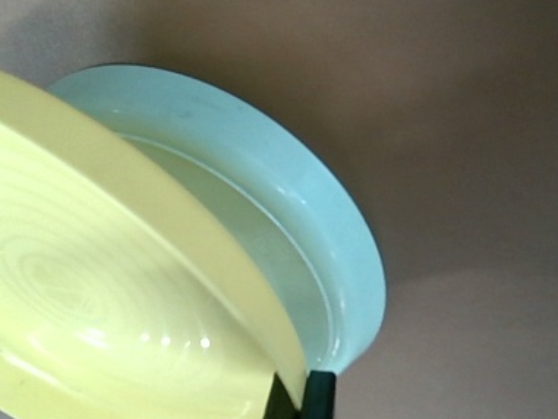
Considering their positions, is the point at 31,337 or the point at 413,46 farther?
the point at 31,337

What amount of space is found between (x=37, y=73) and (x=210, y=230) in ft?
0.49

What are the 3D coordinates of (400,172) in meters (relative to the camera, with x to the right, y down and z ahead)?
(0.042, -0.013, 0.190)

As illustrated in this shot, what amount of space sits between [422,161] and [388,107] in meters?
0.02

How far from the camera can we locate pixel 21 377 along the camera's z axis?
227 mm

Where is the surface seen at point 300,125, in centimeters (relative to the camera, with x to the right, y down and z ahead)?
(0.8, -2.9, 19.6)

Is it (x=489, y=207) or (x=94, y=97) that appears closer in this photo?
(x=489, y=207)

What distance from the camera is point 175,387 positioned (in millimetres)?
205

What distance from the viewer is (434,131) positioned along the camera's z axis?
17.5 centimetres

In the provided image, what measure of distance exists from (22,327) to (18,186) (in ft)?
0.27

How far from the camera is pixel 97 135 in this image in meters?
0.12

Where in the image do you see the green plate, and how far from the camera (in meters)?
[314,242], 0.197 meters

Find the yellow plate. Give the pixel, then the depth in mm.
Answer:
[35,286], 196 mm

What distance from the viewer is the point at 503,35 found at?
148mm

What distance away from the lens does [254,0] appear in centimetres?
17.5

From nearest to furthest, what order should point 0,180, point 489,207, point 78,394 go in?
point 0,180 → point 489,207 → point 78,394

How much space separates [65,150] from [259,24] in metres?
0.09

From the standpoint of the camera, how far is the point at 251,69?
0.628 feet

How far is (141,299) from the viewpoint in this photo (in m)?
0.18
